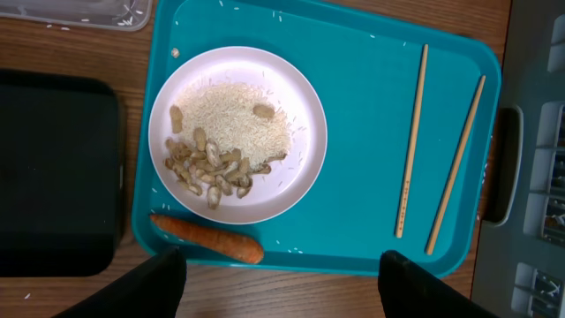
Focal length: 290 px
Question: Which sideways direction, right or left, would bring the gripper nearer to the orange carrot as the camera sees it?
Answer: Left

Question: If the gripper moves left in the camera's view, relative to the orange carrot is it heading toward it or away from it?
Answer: Toward it

